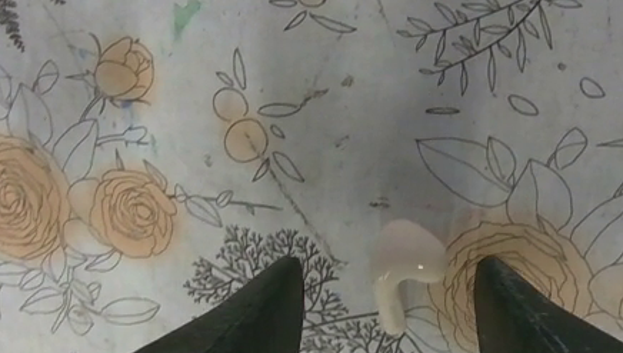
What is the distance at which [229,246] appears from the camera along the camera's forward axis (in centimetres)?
17.4

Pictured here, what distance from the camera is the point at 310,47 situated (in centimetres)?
15.4

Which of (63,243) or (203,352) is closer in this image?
(203,352)

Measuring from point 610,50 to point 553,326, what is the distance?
6.9cm

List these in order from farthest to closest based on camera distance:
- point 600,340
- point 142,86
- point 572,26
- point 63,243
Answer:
point 63,243 > point 142,86 > point 572,26 > point 600,340

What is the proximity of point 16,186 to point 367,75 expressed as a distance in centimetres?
11.4

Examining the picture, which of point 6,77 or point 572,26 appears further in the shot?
point 6,77

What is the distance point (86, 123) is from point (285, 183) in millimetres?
61

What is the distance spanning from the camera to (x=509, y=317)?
101 millimetres

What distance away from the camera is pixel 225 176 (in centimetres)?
17.0

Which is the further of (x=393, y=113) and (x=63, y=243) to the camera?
(x=63, y=243)

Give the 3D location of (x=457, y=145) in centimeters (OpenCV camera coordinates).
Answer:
(3.5, -0.8, 14.6)

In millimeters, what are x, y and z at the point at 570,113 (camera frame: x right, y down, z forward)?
(59, -14, 135)

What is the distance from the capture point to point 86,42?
0.579 feet

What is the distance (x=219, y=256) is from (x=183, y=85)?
0.05 metres

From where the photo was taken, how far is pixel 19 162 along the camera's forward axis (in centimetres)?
19.3

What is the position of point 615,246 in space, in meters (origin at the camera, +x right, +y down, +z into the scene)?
(0.071, 0.016, 0.137)

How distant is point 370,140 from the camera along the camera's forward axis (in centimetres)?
15.4

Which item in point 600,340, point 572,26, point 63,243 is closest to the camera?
point 600,340

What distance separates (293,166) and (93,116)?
0.06m

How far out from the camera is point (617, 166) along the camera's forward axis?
134mm

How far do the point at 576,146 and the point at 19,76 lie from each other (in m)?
0.15

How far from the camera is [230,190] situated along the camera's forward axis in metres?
0.17
